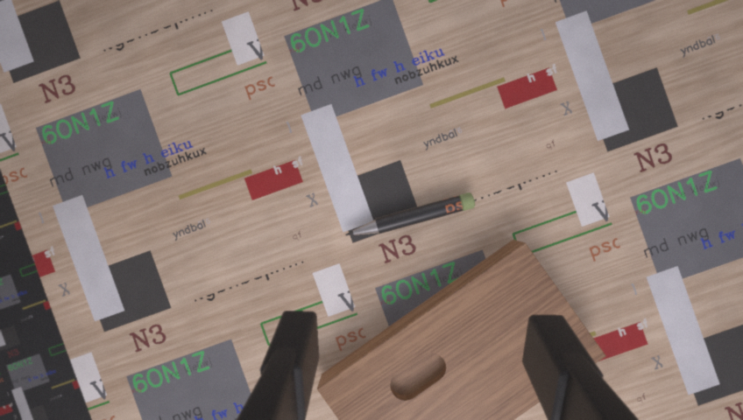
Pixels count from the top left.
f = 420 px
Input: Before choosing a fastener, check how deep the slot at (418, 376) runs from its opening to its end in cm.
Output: 0.8 centimeters
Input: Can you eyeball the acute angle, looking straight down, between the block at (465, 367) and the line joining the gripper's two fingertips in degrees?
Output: 36°
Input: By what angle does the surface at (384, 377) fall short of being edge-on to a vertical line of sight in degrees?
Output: 90°
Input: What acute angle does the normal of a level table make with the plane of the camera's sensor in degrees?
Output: 89°
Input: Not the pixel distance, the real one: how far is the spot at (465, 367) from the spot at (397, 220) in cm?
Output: 10.5 centimeters
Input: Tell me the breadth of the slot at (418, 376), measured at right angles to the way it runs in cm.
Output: 2.0 centimeters
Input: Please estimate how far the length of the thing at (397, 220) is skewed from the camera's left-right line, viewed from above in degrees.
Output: 15°
